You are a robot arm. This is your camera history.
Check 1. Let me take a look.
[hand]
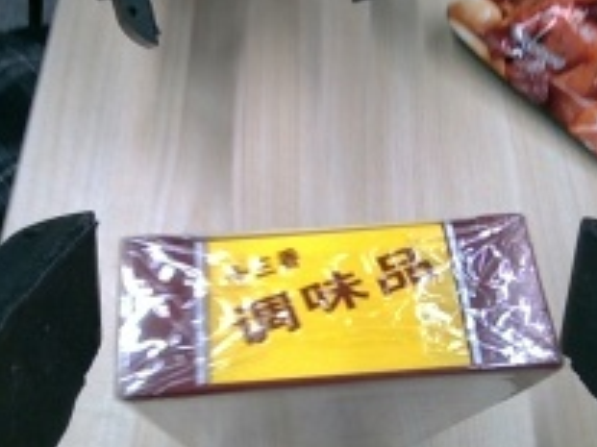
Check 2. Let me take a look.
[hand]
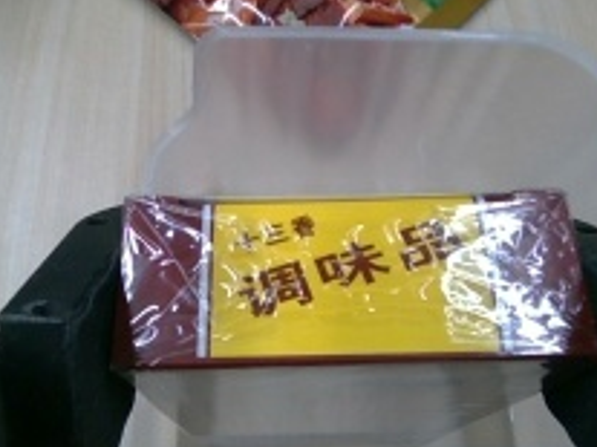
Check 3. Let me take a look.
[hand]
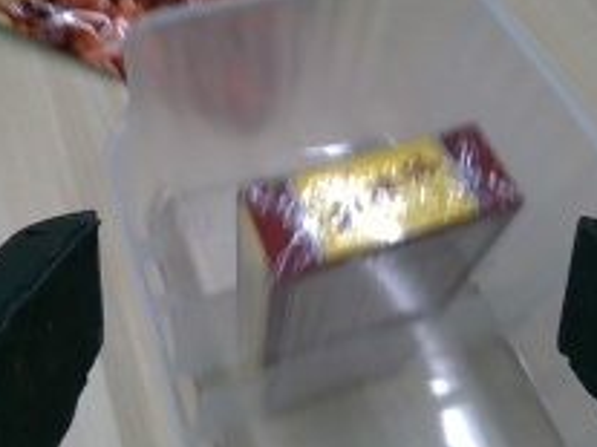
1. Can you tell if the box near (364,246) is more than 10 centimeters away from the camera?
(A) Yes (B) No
A
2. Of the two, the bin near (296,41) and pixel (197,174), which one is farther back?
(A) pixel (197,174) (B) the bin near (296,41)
A
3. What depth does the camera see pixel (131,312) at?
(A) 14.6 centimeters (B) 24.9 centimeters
B
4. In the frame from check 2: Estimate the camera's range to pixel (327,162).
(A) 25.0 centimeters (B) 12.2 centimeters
A
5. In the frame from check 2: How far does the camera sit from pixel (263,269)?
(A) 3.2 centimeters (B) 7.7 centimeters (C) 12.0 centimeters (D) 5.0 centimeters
B
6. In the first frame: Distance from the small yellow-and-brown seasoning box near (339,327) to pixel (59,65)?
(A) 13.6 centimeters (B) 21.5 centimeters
B
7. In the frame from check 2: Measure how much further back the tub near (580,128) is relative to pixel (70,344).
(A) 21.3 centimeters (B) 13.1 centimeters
B
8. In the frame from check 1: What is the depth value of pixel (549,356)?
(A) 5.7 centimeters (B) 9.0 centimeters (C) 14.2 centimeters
B
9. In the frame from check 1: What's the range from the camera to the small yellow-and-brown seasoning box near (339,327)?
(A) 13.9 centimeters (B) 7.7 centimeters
B
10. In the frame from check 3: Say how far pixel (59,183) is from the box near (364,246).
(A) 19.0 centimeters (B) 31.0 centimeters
A
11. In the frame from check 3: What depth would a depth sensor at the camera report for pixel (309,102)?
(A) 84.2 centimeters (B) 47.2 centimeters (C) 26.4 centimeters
C
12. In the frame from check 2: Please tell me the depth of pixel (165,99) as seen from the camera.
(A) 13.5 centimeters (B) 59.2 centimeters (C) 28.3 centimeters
C
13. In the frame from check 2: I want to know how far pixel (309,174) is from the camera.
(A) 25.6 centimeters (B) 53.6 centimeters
A
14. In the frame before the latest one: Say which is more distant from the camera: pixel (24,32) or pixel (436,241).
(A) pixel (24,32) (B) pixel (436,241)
A
